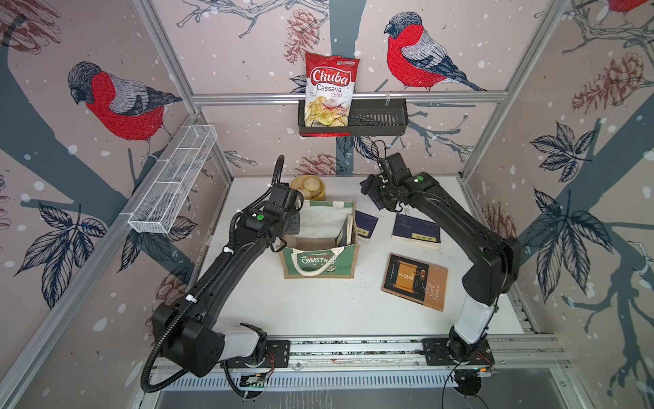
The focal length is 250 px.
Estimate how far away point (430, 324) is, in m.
0.81
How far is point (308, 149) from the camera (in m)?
1.17
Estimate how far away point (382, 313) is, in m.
0.84
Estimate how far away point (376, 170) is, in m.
1.25
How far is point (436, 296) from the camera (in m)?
0.85
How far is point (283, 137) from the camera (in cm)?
112.2
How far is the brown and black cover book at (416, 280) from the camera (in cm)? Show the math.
Actual span ≈ 15.3 cm
Edge pixels: (411, 301), (422, 260)
Span in the image = √((422 - 411)² + (301 - 260)²) = 42 px
Distance = focal length · actual span / span in the image = 250 · 15.3 / 42 = 91.1 cm
